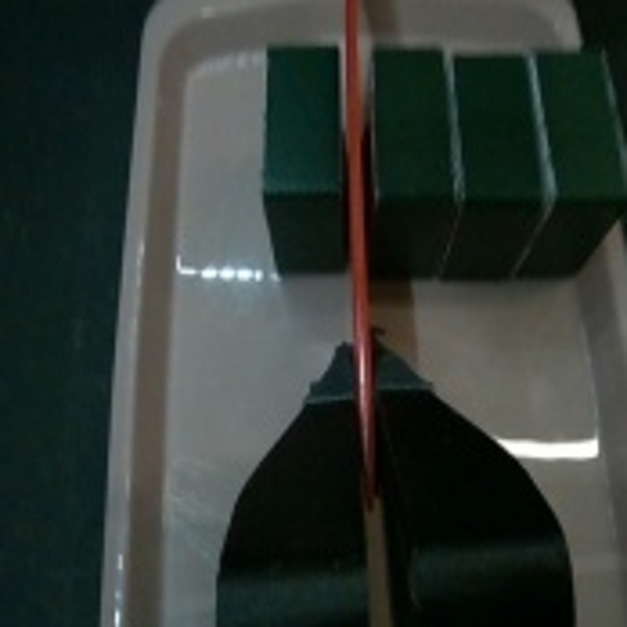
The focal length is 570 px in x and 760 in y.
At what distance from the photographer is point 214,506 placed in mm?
170

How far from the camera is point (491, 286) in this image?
7.25 inches

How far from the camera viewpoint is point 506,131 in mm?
151

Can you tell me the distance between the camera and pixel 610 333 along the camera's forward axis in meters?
0.171

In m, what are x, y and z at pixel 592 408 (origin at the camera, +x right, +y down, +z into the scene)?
(0.088, 0.023, 0.172)

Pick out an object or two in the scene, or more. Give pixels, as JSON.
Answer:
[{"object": "dark green roll", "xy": [445, 160]}, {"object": "knife", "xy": [354, 145]}]

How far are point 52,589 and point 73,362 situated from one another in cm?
5.1

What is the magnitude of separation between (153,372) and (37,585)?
0.182ft

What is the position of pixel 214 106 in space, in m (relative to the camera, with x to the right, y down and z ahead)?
(-0.035, -0.056, 0.206)

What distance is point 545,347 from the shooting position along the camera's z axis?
7.01 inches

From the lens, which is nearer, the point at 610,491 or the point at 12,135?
the point at 610,491

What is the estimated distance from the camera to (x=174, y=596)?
0.163 m

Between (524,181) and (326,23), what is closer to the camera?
(524,181)

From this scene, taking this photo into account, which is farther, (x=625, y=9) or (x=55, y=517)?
(x=625, y=9)

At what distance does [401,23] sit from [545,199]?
9.4 centimetres

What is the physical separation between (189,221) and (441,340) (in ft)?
0.293

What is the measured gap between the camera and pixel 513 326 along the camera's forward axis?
0.180 m

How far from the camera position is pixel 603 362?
17.2 centimetres
